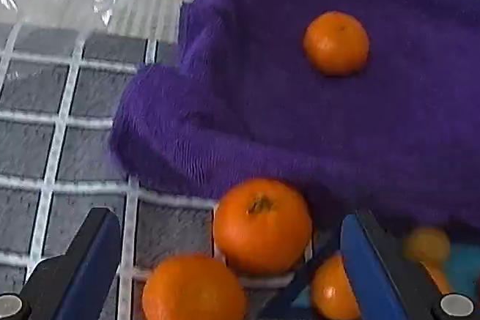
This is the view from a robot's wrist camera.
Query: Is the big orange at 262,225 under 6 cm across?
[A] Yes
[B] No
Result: A
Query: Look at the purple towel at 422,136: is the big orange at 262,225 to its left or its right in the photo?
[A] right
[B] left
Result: B
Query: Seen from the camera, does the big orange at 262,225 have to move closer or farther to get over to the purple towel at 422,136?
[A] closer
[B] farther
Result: B
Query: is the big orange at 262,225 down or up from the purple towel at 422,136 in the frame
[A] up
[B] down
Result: B
